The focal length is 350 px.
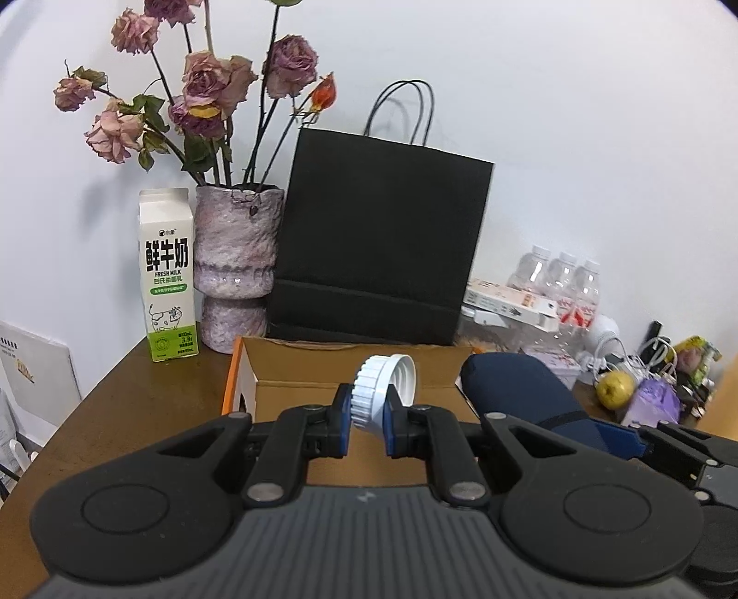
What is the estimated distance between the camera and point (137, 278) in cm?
54.2

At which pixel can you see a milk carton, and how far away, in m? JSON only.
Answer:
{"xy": [169, 277], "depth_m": 0.388}

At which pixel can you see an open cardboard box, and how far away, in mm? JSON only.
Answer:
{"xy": [295, 364], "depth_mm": 422}

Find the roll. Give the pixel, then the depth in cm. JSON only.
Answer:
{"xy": [517, 392], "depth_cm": 16.8}

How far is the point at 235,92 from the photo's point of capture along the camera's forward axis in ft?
0.923

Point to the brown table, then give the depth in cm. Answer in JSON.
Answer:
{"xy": [139, 415], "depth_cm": 31.6}

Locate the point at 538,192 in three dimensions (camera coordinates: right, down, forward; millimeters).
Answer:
(290, -194, 508)

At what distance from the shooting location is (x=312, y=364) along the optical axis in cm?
42.6

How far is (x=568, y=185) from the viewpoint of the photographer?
1.647 ft

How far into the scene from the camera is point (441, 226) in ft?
1.358

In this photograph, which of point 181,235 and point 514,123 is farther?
point 514,123

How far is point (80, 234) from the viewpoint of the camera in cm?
50.2

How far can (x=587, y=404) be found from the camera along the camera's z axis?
0.491m

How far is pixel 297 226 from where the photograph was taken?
1.367 feet

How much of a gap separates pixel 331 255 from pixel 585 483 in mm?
401

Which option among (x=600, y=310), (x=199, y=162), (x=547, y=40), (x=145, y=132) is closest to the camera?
(x=145, y=132)

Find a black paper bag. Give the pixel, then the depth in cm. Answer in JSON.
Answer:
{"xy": [378, 240], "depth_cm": 42.5}

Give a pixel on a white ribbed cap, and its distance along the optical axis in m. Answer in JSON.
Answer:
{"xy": [392, 373], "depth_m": 0.139}

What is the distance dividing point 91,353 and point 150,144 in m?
0.557

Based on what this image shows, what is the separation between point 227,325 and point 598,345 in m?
0.633

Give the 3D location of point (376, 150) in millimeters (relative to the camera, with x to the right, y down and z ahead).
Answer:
(11, -191, 390)

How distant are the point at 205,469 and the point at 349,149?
0.400 meters

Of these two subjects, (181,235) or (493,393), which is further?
(181,235)
